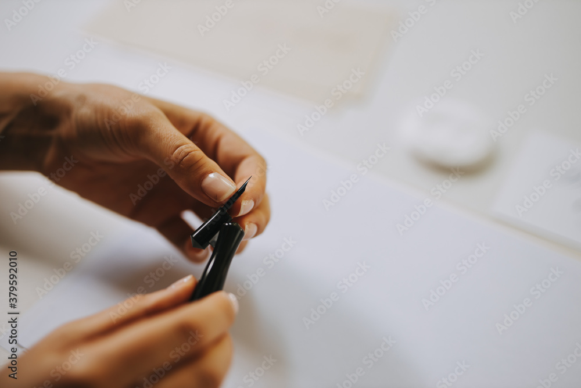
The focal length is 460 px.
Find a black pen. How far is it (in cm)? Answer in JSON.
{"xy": [221, 244], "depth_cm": 23.7}
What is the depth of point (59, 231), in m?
0.334
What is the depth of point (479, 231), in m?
0.329
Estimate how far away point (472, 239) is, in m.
0.325
